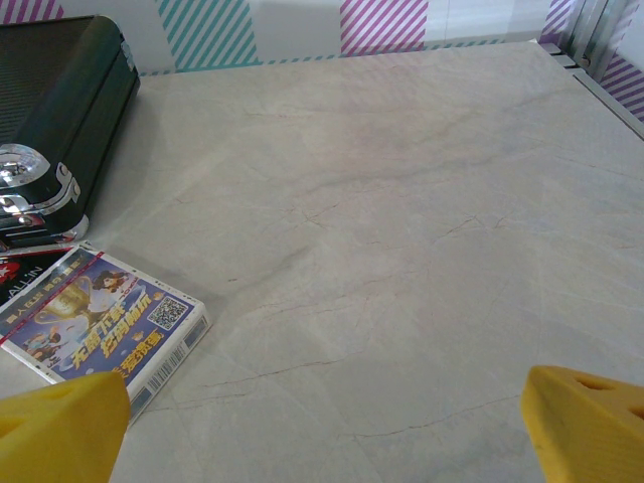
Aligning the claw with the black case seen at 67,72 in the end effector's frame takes 16.0 cm left and 6.0 cm up.
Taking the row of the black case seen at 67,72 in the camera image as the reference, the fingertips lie below it.
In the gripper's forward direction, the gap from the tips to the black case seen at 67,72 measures 20.0 cm.
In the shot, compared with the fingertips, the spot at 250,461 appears lower.
